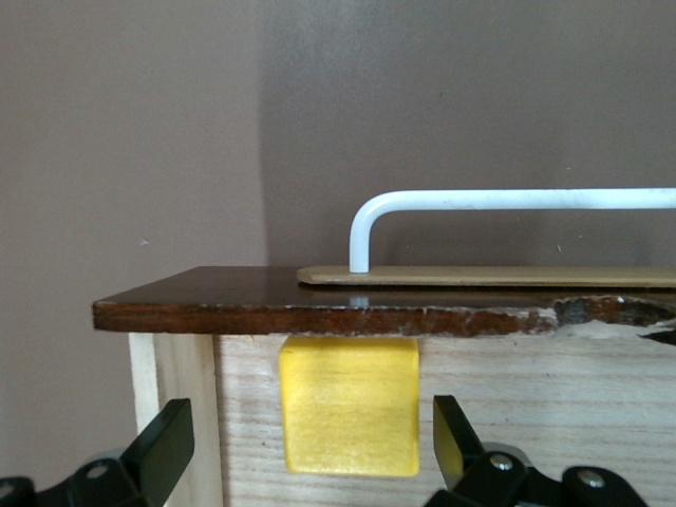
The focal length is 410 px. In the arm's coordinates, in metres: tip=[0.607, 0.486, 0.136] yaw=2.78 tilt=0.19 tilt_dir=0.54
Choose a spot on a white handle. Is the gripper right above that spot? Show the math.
White handle: pixel (583, 198)
Going straight down, the gripper lands at: (313, 403)
Error right in the picture ≈ 0.094 m
Error up in the picture ≈ 0.083 m
Picture right, in the arm's axes = (cos(yaw), sin(yaw)) = (cos(2.78), sin(2.78)) = (-0.935, 0.354)
Picture up, in the arm's axes = (-sin(yaw), cos(yaw)) = (-0.354, -0.935)
Move = error right · picture right + error up · picture up = 0.094 · (-0.935, 0.354) + 0.083 · (-0.354, -0.935) = (-0.117, -0.044) m
Target = tip + move = (0.607, 0.486) + (-0.117, -0.044) = (0.490, 0.442) m
Length of the move = √((-0.117)² + (-0.044)²) = 0.125 m
Lined up (within 0.02 m)? 0.125 ≥ 0.02, so no
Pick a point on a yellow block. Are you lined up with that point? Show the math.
Yellow block: pixel (351, 390)
Going straight down, the gripper lands at: (313, 403)
Error right in the picture ≈ 0.016 m
Error up in the picture ≈ 0.015 m
Picture right, in the arm's axes = (cos(yaw), sin(yaw)) = (cos(2.78), sin(2.78)) = (-0.935, 0.354)
Picture up, in the arm's axes = (-sin(yaw), cos(yaw)) = (-0.354, -0.935)
Move = error right · picture right + error up · picture up = 0.016 · (-0.935, 0.354) + 0.015 · (-0.354, -0.935) = (-0.020, -0.008) m
Target = tip + move = (0.607, 0.486) + (-0.020, -0.008) = (0.587, 0.478) m
Length of the move = √((-0.020)² + (-0.008)²) = 0.022 m
Lined up (within 0.02 m)? 0.022 ≥ 0.02, so no
